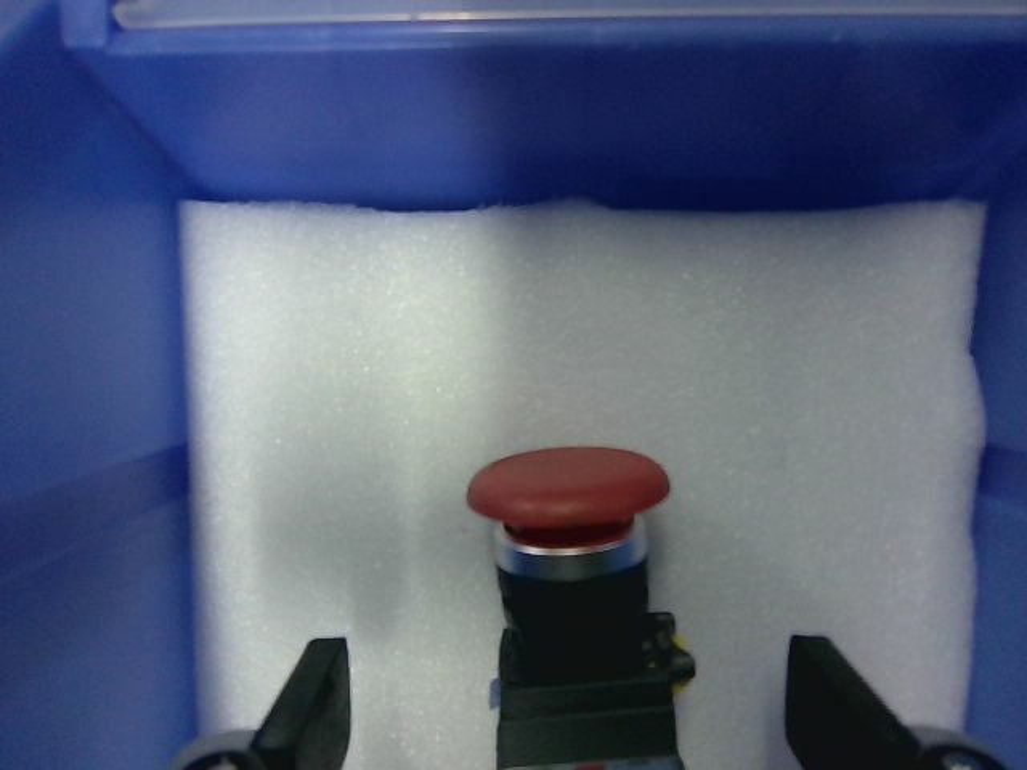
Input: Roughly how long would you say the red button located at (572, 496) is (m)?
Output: 0.036
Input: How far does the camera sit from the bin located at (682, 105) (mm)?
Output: 136
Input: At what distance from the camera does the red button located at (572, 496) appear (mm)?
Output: 130
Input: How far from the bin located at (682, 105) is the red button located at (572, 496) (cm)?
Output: 7.4
